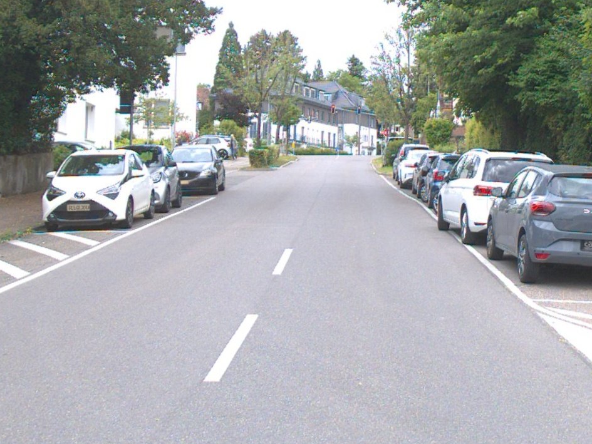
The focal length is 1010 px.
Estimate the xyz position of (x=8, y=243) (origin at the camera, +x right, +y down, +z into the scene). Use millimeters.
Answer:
(-4860, 336, 17645)

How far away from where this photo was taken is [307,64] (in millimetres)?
70107

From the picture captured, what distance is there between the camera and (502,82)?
104ft

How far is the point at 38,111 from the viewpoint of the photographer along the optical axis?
28.7 m

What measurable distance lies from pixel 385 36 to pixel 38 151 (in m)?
31.2

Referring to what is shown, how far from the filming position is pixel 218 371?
25.2 ft

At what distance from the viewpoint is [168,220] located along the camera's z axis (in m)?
21.7

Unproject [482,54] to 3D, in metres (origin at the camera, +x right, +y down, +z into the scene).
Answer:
(5.58, -4.79, 29.83)

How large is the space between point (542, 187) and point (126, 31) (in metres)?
12.6

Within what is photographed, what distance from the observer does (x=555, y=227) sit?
1274 centimetres

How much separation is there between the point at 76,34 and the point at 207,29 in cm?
655

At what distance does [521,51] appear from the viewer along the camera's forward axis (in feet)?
97.6

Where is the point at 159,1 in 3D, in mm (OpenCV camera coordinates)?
(-3747, -5775, 27893)

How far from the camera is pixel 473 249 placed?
55.5 ft

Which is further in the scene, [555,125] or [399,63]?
[399,63]

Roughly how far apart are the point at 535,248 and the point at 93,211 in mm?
9392

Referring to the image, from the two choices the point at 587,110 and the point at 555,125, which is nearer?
the point at 587,110

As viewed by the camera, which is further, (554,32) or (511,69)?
(511,69)

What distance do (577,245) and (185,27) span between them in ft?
59.6

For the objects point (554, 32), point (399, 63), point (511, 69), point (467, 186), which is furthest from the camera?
point (399, 63)

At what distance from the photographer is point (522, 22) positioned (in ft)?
87.4

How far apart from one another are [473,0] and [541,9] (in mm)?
3053

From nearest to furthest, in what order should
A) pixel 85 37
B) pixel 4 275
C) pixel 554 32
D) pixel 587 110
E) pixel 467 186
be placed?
1. pixel 4 275
2. pixel 467 186
3. pixel 85 37
4. pixel 587 110
5. pixel 554 32
